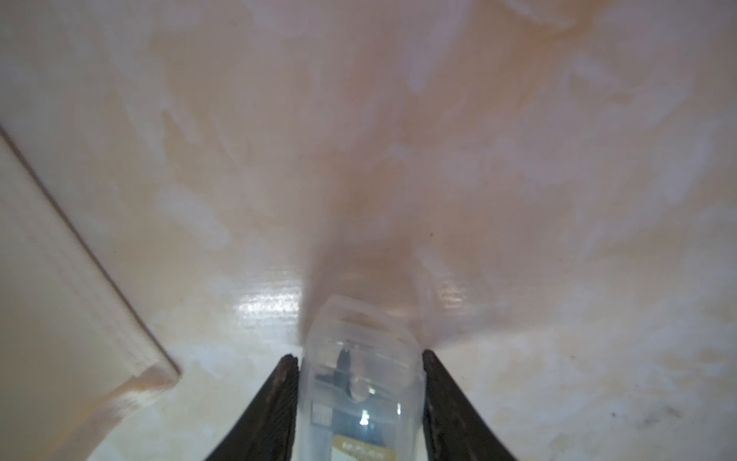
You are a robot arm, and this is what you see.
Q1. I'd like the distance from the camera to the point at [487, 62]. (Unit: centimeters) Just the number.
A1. 7

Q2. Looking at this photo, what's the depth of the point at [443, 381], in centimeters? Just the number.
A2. 8

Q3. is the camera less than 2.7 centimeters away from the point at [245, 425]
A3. No

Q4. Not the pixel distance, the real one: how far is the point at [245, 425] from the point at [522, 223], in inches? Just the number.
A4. 4

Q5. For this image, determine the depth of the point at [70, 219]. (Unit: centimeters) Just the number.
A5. 9

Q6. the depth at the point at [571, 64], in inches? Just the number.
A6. 3

